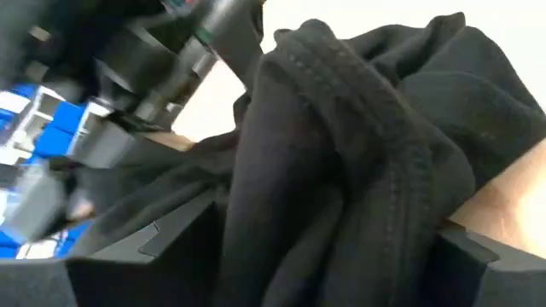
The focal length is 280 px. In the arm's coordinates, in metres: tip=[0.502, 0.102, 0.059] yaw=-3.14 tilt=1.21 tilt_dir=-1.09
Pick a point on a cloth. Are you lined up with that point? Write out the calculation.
Cloth: at (358, 170)
Where the gripper would land, going straight down: (384, 235)
Offset right in the picture ≈ 0.035 m (measured in the arm's xy plane; from this camera angle, the point appears left of the landing spot)
Offset up in the picture ≈ -0.008 m (measured in the arm's xy plane; from this camera angle, the point appears above the landing spot)
Picture right, in the arm's axes = (cos(yaw), sin(yaw)) = (cos(-3.14), sin(-3.14)) = (-1.000, -0.002)
Picture up, in the arm's axes = (-sin(yaw), cos(yaw)) = (0.002, -1.000)
Move = offset right × picture right + offset up × picture up = 0.035 × (-1.000, -0.002) + (-0.008) × (0.002, -1.000) = (-0.035, 0.008) m
New position = tip + move = (0.502, 0.102) + (-0.035, 0.008) = (0.467, 0.110) m
Distance to move = √((-0.035)² + 0.008²) = 0.036 m
Lined up (within 0.02 m)? 0.036 ≥ 0.02, so no
